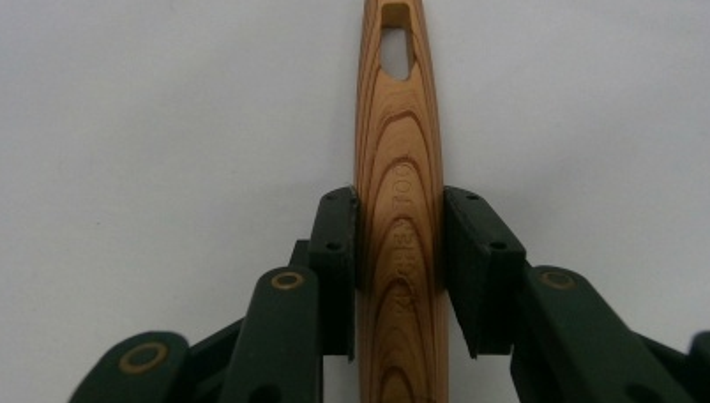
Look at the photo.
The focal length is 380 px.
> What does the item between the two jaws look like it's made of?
Wood, or something with a wood-grain look
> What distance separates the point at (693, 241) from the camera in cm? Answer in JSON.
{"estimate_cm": 11}
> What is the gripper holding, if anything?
A brown wood-grain handle
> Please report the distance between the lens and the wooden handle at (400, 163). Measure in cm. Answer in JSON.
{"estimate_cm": 9}
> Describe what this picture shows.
Two dark gripper fingers are closed around a brown wood-grain handle with a hole near its end, against a plain whitish surface.
